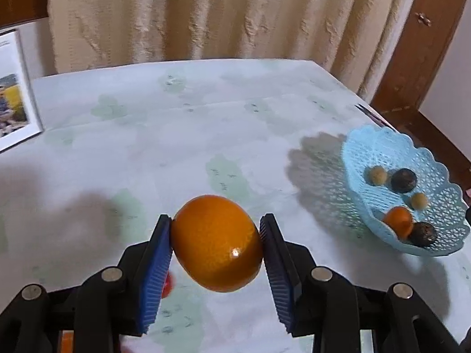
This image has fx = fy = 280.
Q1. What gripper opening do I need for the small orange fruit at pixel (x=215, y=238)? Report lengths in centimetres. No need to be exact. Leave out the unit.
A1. 3

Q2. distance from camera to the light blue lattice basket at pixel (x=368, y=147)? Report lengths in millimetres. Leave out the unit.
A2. 355

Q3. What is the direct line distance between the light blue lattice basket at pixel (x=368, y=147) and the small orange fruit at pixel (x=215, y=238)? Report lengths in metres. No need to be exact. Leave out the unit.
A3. 0.34

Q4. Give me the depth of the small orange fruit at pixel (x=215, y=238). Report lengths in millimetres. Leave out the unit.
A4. 101

